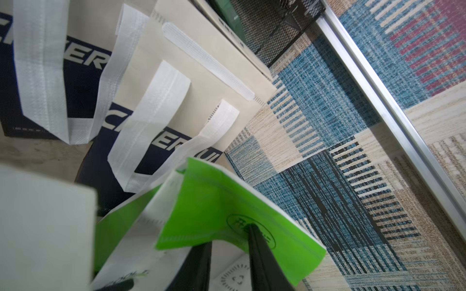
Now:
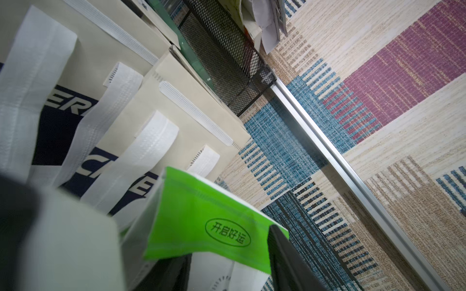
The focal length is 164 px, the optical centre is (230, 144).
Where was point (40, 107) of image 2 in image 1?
[60, 62]
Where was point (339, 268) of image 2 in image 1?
[370, 230]
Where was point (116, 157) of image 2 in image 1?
[132, 112]
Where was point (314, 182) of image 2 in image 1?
[357, 143]
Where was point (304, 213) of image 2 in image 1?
[339, 174]
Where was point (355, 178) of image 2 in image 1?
[416, 140]
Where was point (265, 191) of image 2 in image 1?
[297, 148]
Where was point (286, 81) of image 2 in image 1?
[340, 9]
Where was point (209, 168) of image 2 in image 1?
[227, 126]
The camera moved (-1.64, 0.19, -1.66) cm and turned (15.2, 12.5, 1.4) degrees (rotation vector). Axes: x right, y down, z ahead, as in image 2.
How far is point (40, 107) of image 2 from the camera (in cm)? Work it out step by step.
In image 1: (60, 62)
Lens distortion: small, but non-square pixels can throw off triangulation
Estimated depth ≈ 12.5 cm
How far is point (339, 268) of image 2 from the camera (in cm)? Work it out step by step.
In image 1: (370, 230)
Lens distortion: small, but non-square pixels can throw off triangulation
Estimated depth ≈ 42.1 cm
